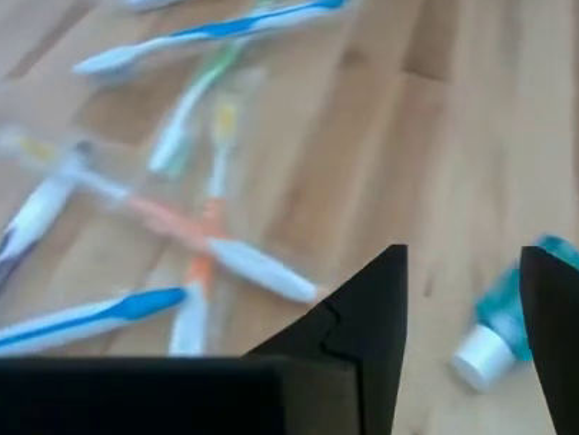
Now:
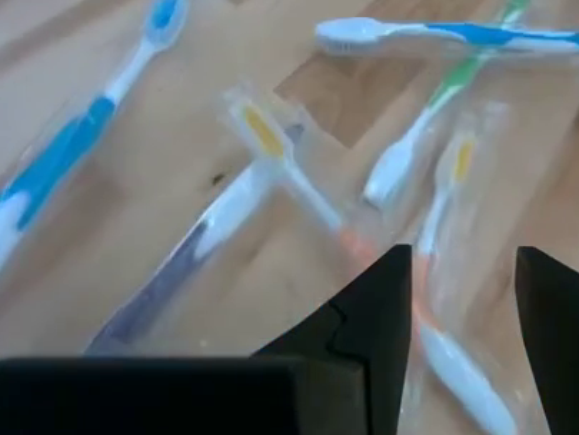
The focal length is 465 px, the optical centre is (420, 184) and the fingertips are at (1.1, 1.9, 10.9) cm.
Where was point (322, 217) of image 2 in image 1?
[114, 198]
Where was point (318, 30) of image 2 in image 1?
[83, 70]
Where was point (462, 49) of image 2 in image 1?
[218, 44]
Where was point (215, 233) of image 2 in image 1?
[23, 236]
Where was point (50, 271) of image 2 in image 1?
out of view
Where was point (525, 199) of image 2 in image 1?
[300, 132]
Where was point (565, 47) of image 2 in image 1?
[311, 13]
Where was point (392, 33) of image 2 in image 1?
[142, 50]
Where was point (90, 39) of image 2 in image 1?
out of view
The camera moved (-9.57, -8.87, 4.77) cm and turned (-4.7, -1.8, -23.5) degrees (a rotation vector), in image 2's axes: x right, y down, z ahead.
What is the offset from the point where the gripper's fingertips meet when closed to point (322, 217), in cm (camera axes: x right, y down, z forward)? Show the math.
Same point in image 1: (114, 198)
Lens distortion: small
Without the rotation = (114, 198) rotated by (4.7, 1.8, 23.5) degrees = (158, 42)
Shift in y = 42 - 217 = -175 px
Pixels from centre = 42 - 184 = -142 px
Depth = (focal length · move down - pixels from centre · move ahead) / shift = (465 · (-8.87) - (-142) · 4.77) / (-175) = (-4124.55 - (-677.34)) / (-175) = -3447.21 / (-175) = 19.7 cm
Right of the camera = (x - centre x) · depth / focal length = (322 - 420) · 19.7 / 465 = -4.2 cm
Down from the camera = (y - centre y) · depth / focal length = (217 - 184) · 19.7 / 465 = 1.4 cm
From the fingertips = (right, down, depth) - fingertips = (-4.2, 1.4, 19.7) - (1.1, 1.9, 10.9) = (-5.3, -0.5, 8.8) cm
Between the fingers? no
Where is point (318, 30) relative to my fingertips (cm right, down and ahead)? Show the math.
Same point in image 1: (83, 70)
Lens distortion: small
Without the rotation = (83, 70) rotated by (4.7, 1.8, 23.5) degrees = (175, -93)
Shift in x = 175 - 318 = -143 px
Pixels from centre = 175 - 420 = -245 px
Depth = (focal length · move right - pixels from centre · move ahead) / shift = (465 · (-9.57) - (-245) · 4.77) / (-143) = (-4450.05 - (-1168.65)) / (-143) = -3281.4 / (-143) = 22.9 cm
Right of the camera = (x - centre x) · depth / focal length = (318 - 420) · 22.9 / 465 = -5.0 cm
Down from the camera = (y - centre y) · depth / focal length = (30 - 184) · 22.9 / 465 = -7.6 cm
From the fingertips = (right, down, depth) - fingertips = (-5.0, -7.6, 22.9) - (1.1, 1.9, 10.9) = (-6.1, -9.5, 12.0) cm
Between the fingers? no
